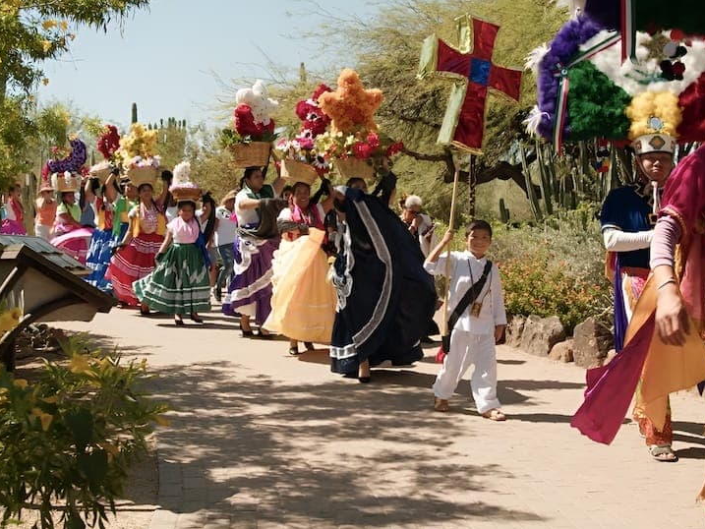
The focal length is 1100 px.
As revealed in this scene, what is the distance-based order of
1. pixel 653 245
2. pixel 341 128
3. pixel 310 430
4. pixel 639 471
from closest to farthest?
pixel 653 245, pixel 639 471, pixel 310 430, pixel 341 128

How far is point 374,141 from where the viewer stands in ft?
32.0

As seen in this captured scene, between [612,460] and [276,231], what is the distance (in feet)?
25.3

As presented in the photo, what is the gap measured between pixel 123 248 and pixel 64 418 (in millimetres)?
14208

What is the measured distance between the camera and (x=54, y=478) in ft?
10.00

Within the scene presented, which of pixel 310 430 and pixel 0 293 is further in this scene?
pixel 310 430

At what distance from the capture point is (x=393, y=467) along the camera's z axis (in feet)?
21.5

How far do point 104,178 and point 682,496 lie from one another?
598 inches

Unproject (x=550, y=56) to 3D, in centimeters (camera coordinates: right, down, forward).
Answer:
(122, -128, 672)

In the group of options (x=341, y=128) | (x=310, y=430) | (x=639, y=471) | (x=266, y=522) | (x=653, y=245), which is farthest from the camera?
(x=341, y=128)

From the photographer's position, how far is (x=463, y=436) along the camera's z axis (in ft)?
24.7

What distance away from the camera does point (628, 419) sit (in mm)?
8083

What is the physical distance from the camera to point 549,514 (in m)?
5.43

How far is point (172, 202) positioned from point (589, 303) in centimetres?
766

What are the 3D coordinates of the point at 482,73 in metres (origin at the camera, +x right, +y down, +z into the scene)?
(1.03, -1.52, 8.68)

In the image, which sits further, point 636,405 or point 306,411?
point 306,411

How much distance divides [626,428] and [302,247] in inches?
192

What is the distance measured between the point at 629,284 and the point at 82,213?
14.6 m

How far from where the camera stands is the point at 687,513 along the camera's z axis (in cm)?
541

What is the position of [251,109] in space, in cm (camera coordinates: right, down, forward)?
(-116, -178, 1269)

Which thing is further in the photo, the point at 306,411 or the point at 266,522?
the point at 306,411

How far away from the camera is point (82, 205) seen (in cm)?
2022

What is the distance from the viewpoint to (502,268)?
46.8 ft
